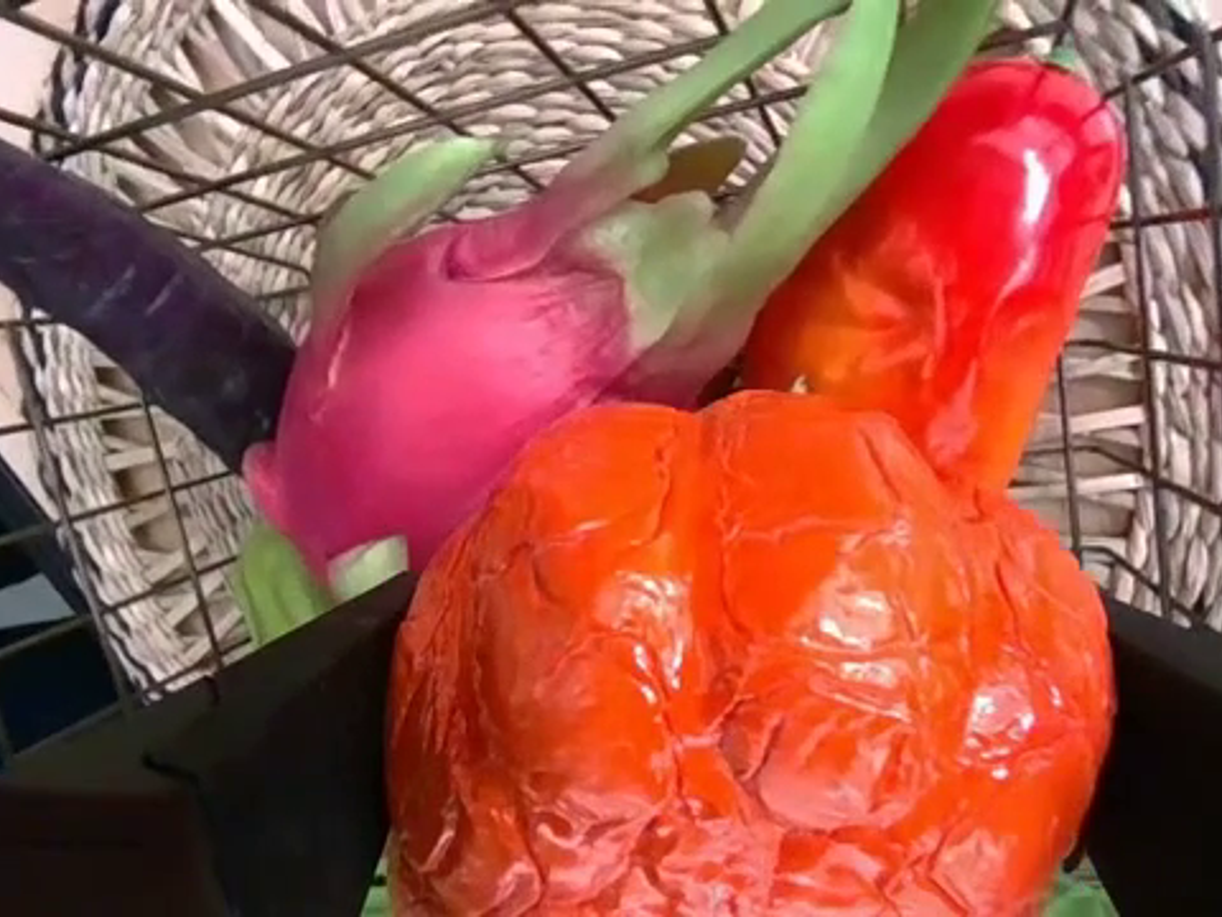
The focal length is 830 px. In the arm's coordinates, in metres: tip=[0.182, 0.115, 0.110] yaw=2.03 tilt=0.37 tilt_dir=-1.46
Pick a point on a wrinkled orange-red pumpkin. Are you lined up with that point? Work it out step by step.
Wrinkled orange-red pumpkin: at (747, 666)
Where the gripper would land: (727, 599)
Gap right in the picture ≈ 0.012 m
Gap up in the picture ≈ 0.011 m, after correcting for the viewing angle (in raw pixels, the point is below the landing spot)
Picture right, in the arm's axes = (cos(yaw), sin(yaw)) = (cos(2.03), sin(2.03)) = (-0.443, 0.896)
Picture up, in the arm's axes = (-sin(yaw), cos(yaw)) = (-0.896, -0.443)
Move = gap right × picture right + gap up × picture up = 0.012 × (-0.443, 0.896) + 0.011 × (-0.896, -0.443) = (-0.015, 0.006) m
New position = tip + move = (0.182, 0.115) + (-0.015, 0.006) = (0.167, 0.121) m
Length of the move = √((-0.015)² + 0.006²) = 0.016 m
Lined up (within 0.02 m)? 0.016 < 0.02, so yes
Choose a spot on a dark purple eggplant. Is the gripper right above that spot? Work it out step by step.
Dark purple eggplant: at (47, 243)
Where the gripper would land: (727, 599)
Gap right in the picture ≈ -0.128 m
Gap up in the picture ≈ 0.048 m
Picture right, in the arm's axes = (cos(yaw), sin(yaw)) = (cos(2.03), sin(2.03)) = (-0.443, 0.896)
Picture up, in the arm's axes = (-sin(yaw), cos(yaw)) = (-0.896, -0.443)
Move = gap right × picture right + gap up × picture up = -0.128 × (-0.443, 0.896) + 0.048 × (-0.896, -0.443) = (0.014, -0.136) m
New position = tip + move = (0.182, 0.115) + (0.014, -0.136) = (0.196, -0.021) m
Length of the move = √(0.014² + (-0.136)²) = 0.137 m
Lined up (within 0.02 m)? 0.137 ≥ 0.02, so no
